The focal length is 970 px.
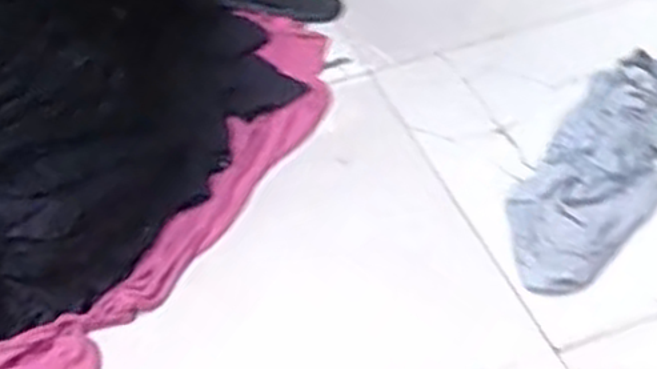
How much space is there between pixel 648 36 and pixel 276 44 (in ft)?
2.106

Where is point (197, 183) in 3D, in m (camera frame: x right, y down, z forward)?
(-0.196, -0.002, 1.469)

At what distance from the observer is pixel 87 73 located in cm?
114.1

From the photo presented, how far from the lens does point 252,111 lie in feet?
5.001

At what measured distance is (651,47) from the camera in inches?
63.90

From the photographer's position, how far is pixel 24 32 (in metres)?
1.104

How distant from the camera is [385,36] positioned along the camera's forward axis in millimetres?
1730

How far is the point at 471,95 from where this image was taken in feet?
5.109

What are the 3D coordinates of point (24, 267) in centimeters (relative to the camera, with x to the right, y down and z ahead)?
(-36.3, 9.9, 117.8)

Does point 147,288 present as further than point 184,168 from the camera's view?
No

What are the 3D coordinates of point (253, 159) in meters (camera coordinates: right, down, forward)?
(-0.111, -0.038, 1.450)

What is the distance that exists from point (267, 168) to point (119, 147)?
0.288 metres

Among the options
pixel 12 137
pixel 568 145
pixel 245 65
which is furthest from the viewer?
pixel 245 65

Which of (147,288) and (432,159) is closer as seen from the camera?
(147,288)

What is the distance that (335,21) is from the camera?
1757 mm

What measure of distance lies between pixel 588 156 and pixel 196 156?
1.892 ft

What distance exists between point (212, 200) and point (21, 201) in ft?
1.012

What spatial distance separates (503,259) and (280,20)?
70.4 centimetres

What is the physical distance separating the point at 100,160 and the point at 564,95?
74.5cm

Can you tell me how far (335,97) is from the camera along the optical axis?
1559 millimetres

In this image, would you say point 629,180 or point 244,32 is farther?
point 244,32

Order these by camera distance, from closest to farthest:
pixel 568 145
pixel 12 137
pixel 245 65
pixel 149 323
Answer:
pixel 12 137 < pixel 149 323 < pixel 568 145 < pixel 245 65

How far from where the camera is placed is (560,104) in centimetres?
150.8
